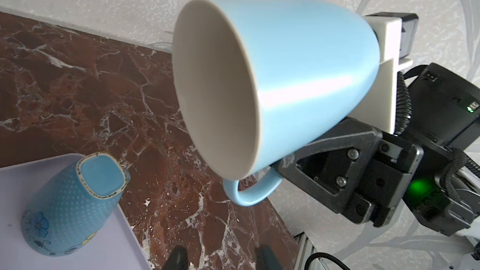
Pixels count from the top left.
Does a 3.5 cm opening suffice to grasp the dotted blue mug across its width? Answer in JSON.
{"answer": false}
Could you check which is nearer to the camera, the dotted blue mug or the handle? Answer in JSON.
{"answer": "handle"}
